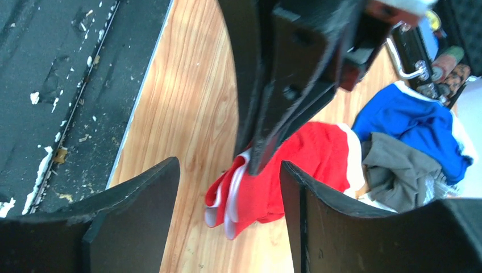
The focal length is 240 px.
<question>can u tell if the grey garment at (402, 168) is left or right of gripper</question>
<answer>Right.</answer>
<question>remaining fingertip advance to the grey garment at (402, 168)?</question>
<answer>3.4 inches.</answer>
